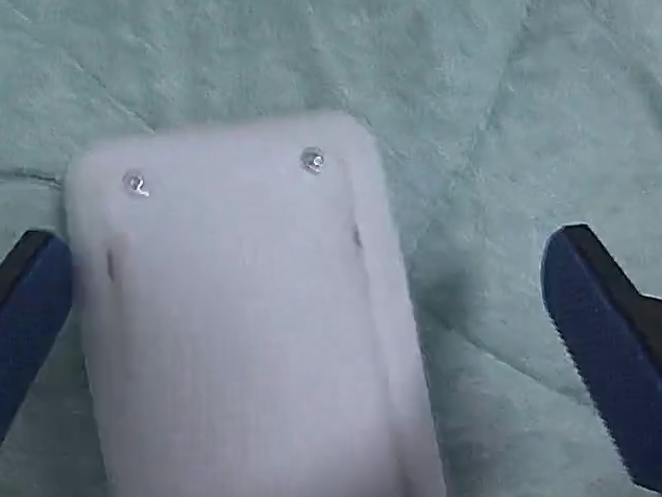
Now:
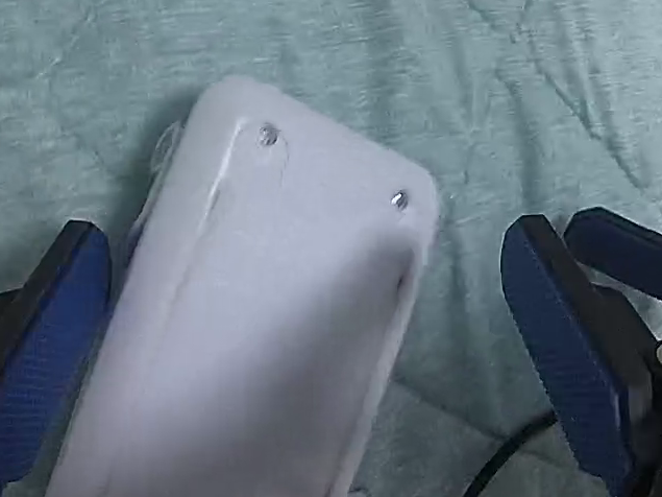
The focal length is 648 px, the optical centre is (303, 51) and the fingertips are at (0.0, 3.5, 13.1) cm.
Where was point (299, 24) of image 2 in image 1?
[619, 176]
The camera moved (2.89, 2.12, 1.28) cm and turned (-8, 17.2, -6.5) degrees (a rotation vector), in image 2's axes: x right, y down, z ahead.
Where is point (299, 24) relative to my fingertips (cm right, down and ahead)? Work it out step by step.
Same point in image 1: (619, 176)
Lens distortion: too large to triangulate
Estimated depth ≈ 14.7 cm
Right of the camera = (x − centre x) × depth ÷ focal length = (299 − 303) × 14.7 ÷ 648 = -0.1 cm
Down from the camera = (y − centre y) × depth ÷ focal length = (24 − 51) × 14.7 ÷ 648 = -0.6 cm
From the fingertips = (right, down, depth) − fingertips = (-0.1, -0.6, 14.7) − (0.0, 3.5, 13.1) = (-0.1, -4.1, 1.6) cm
If I closed now, would that point be between the fingertips? no
